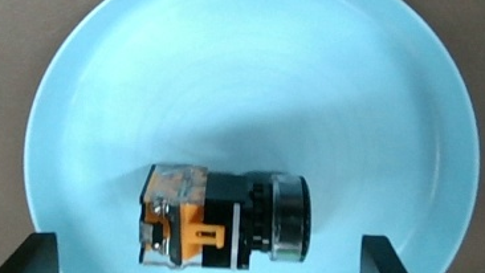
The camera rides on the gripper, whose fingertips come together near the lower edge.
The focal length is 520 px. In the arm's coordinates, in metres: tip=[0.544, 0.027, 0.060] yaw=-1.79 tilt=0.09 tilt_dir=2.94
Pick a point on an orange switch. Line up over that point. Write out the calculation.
Orange switch: at (217, 218)
Going straight down, the gripper lands at: (214, 218)
Gap right in the picture: about 0.002 m
Gap up in the picture: about 0.000 m
Picture right, in the arm's axes = (cos(yaw), sin(yaw)) = (cos(-1.79), sin(-1.79)) = (-0.217, -0.976)
Picture up, in the arm's axes = (-sin(yaw), cos(yaw)) = (0.976, -0.217)
Move = gap right * picture right + gap up * picture up = 0.002 * (-0.217, -0.976) + 0.000 * (0.976, -0.217) = (0.000, -0.002) m
Target = tip + move = (0.544, 0.027) + (0.000, -0.002) = (0.544, 0.025) m
Distance to move = sqrt(0.000^2 + (-0.002)^2) = 0.002 m
Lined up already (within 0.02 m)? 0.002 < 0.02, so yes
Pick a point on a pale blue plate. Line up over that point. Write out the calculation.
Pale blue plate: at (251, 65)
Going straight down, the gripper lands at: (214, 218)
Gap right in the picture: about 0.016 m
Gap up in the picture: about 0.054 m
Picture right, in the arm's axes = (cos(yaw), sin(yaw)) = (cos(-1.79), sin(-1.79)) = (-0.217, -0.976)
Picture up, in the arm's axes = (-sin(yaw), cos(yaw)) = (0.976, -0.217)
Move = gap right * picture right + gap up * picture up = 0.016 * (-0.217, -0.976) + 0.054 * (0.976, -0.217) = (0.049, -0.027) m
Target = tip + move = (0.544, 0.027) + (0.049, -0.027) = (0.593, 0.000) m
Distance to move = sqrt(0.049^2 + (-0.027)^2) = 0.056 m
Lined up already (within 0.02 m)? 0.056 >= 0.02, so no
